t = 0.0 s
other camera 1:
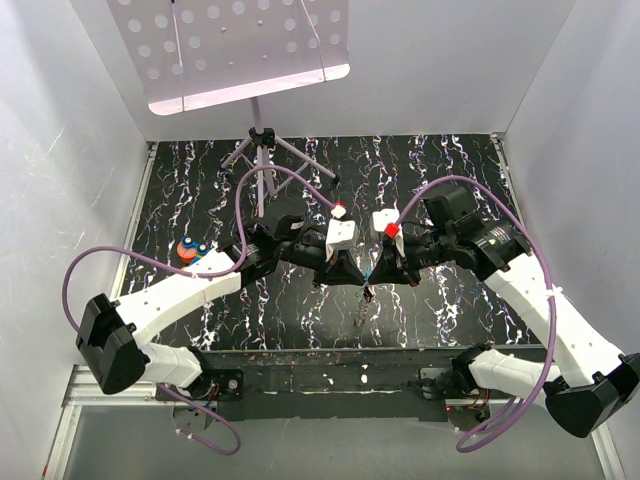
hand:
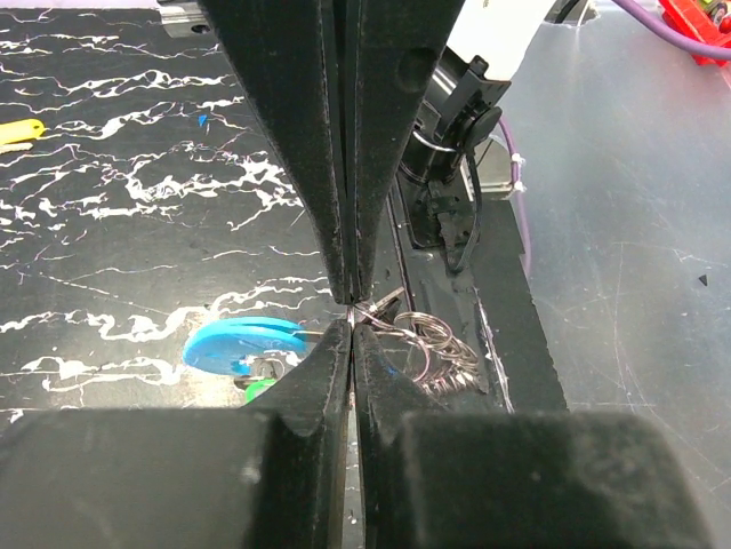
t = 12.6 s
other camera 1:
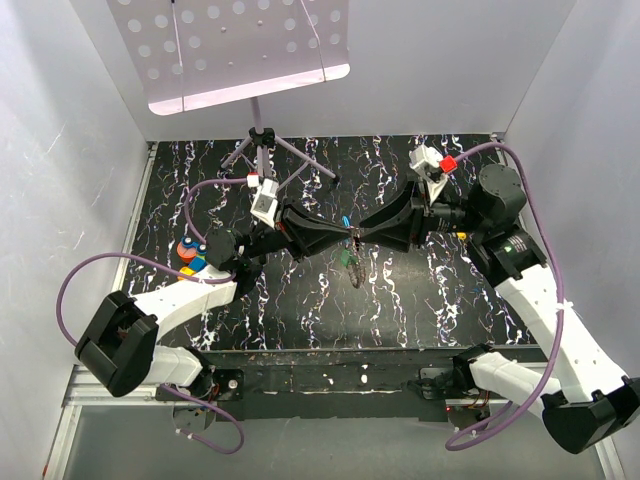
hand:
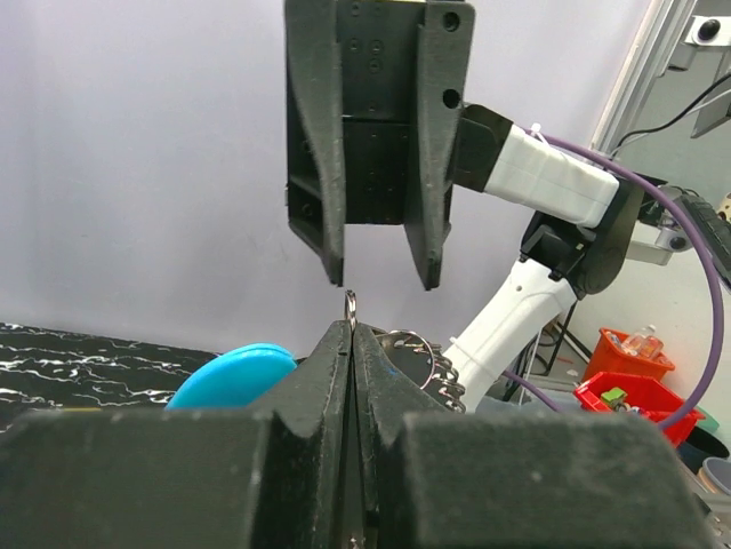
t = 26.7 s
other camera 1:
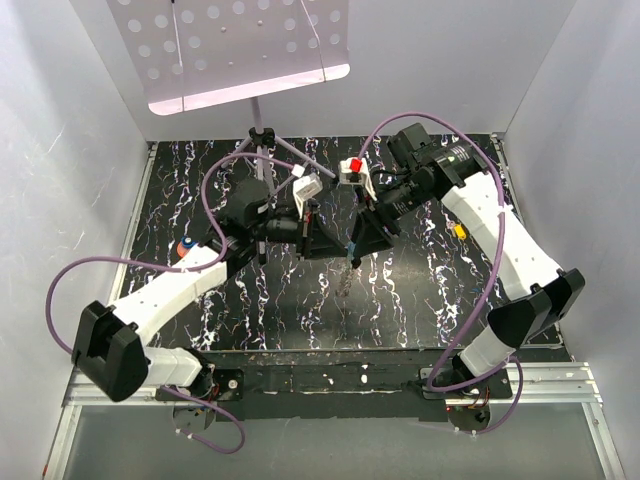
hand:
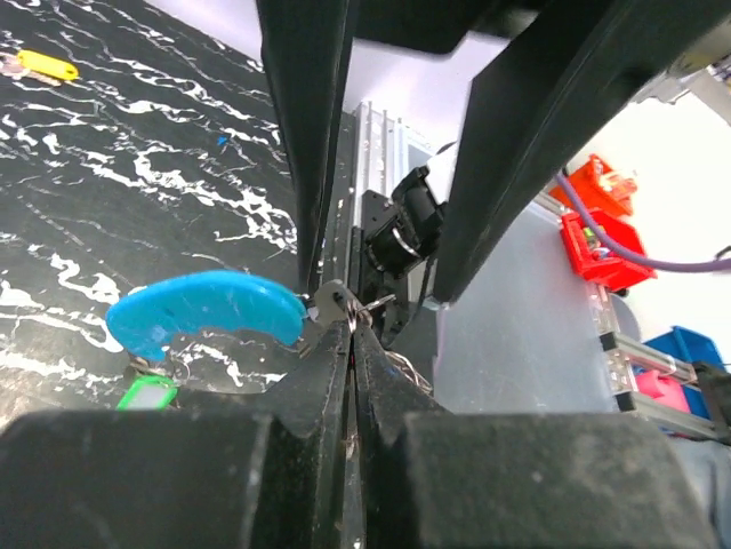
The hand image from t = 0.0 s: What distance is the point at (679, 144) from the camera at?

About 0.548 metres.

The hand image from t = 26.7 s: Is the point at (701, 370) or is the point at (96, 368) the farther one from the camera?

The point at (701, 370).

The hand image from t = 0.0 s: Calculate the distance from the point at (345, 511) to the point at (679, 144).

About 0.573 metres.

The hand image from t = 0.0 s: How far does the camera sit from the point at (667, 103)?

About 0.576 metres.

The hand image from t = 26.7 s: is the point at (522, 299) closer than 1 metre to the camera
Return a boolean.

True

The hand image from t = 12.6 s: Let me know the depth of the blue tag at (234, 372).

About 0.140 metres.

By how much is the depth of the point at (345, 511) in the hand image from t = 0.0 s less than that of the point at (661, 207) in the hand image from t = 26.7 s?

2.010 metres.

